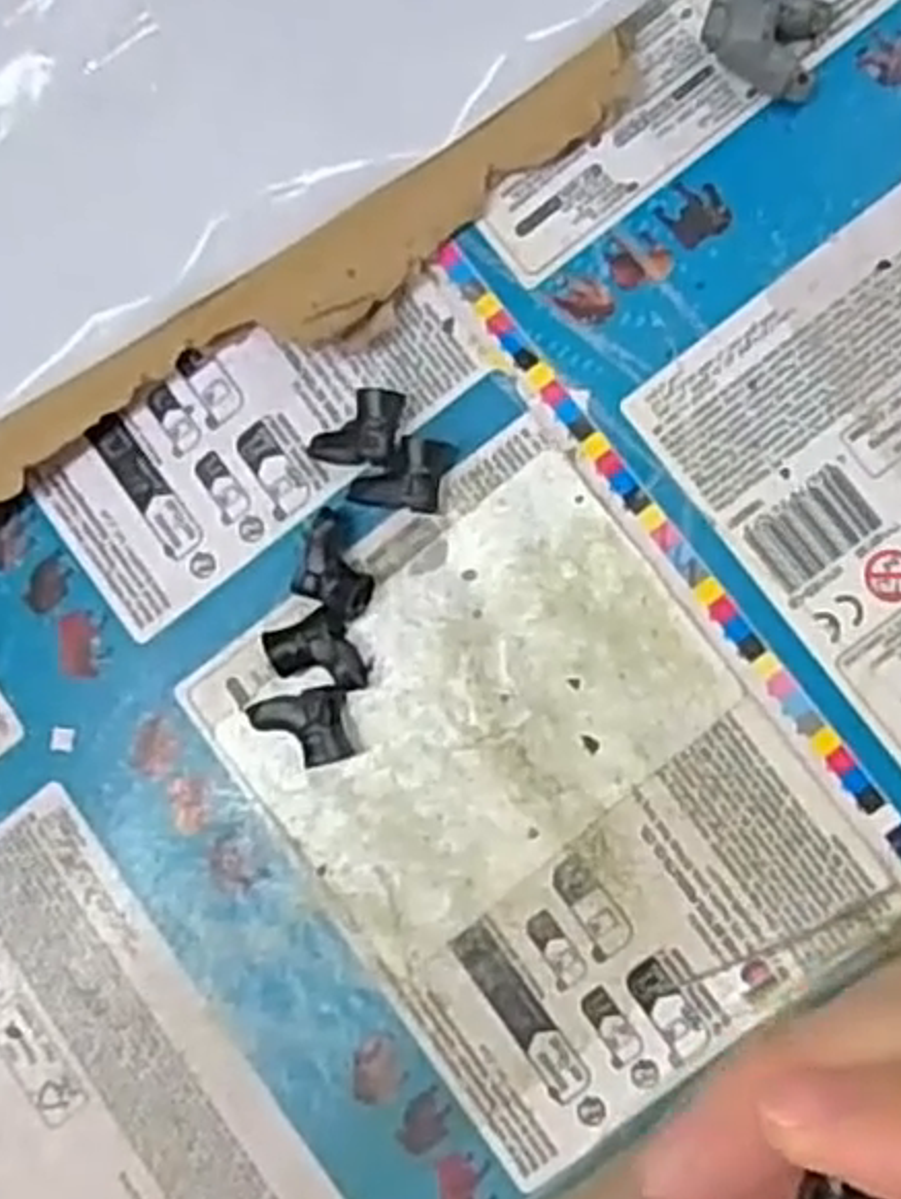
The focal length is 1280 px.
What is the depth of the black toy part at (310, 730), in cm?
27.9
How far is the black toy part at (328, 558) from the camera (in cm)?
28.1
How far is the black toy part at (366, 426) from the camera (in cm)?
28.3
